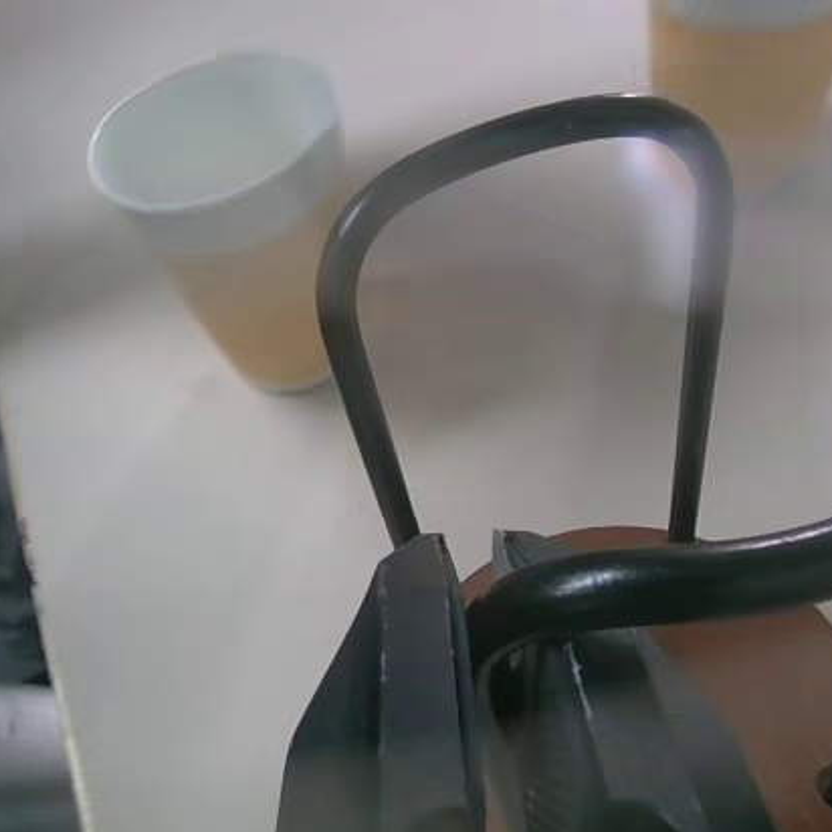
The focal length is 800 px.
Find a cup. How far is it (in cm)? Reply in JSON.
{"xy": [241, 196], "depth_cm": 21.2}
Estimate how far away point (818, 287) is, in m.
0.263
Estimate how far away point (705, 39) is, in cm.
24.5
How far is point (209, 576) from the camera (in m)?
0.245
